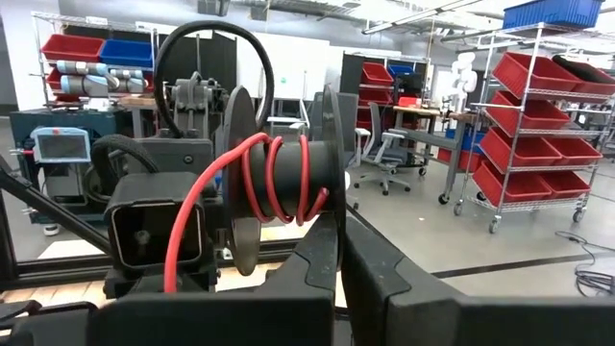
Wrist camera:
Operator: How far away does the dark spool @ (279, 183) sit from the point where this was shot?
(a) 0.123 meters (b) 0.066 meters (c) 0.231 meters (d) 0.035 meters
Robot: (a)
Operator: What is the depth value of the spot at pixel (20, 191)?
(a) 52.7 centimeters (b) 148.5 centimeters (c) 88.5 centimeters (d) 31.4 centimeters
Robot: (a)
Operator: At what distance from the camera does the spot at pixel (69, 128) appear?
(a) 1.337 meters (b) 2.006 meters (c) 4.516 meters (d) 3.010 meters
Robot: (b)
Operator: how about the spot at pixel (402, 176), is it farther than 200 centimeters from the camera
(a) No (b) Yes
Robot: (b)
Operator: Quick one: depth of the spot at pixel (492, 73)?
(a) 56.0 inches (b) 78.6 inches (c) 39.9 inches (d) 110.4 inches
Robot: (d)
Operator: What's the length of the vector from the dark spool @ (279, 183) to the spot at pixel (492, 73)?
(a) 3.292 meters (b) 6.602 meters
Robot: (a)
